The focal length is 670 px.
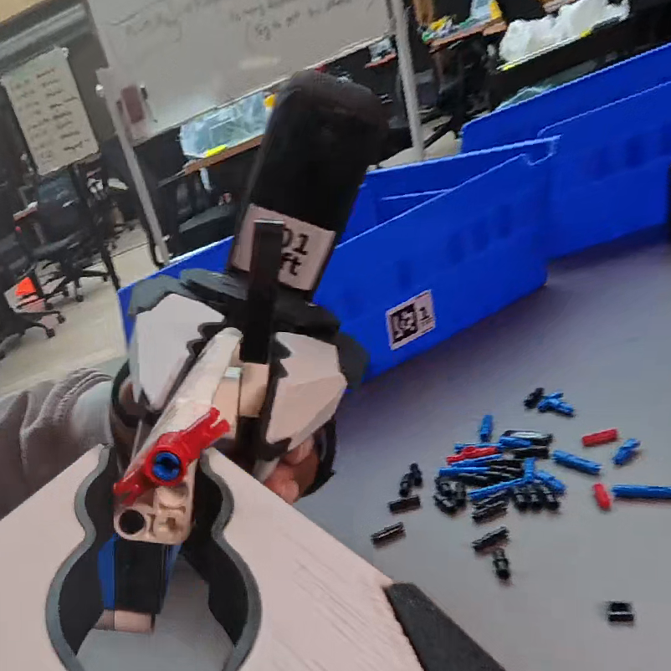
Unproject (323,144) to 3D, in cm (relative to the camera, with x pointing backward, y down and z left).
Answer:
(-30.3, -7.0, 1.0)

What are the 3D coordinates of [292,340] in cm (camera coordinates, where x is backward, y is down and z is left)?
(-26.3, 0.4, 1.8)

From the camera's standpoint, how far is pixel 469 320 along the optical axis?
1.877 feet

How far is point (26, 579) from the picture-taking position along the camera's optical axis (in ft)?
0.271

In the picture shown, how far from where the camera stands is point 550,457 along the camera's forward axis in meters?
0.372

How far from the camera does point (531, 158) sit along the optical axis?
59.9cm

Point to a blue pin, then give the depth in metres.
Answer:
(166, 465), 0.125 metres

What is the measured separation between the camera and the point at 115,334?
4147 mm

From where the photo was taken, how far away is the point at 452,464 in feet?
1.239

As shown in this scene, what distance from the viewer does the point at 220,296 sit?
28.4 cm

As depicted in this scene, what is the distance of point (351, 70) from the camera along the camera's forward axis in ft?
11.266
